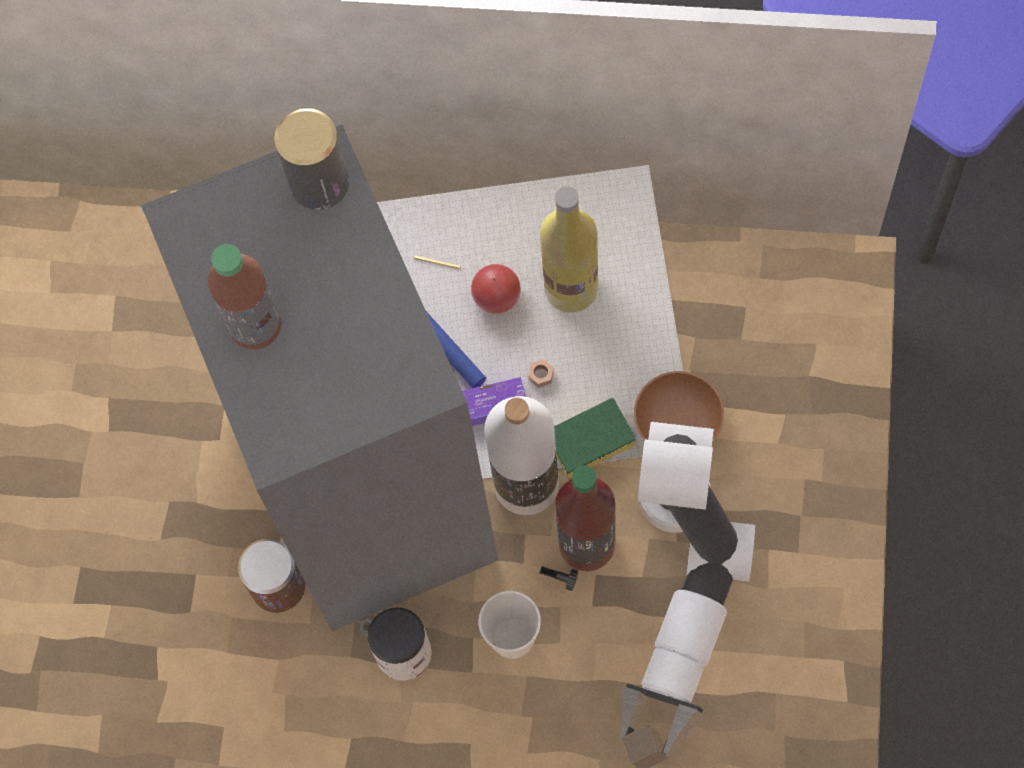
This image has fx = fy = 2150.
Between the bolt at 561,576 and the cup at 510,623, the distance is 0.3 feet.
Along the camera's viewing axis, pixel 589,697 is 9.3 feet out.
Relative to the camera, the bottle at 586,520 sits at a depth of 8.8 feet.
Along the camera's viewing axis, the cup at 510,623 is 9.4 feet out.
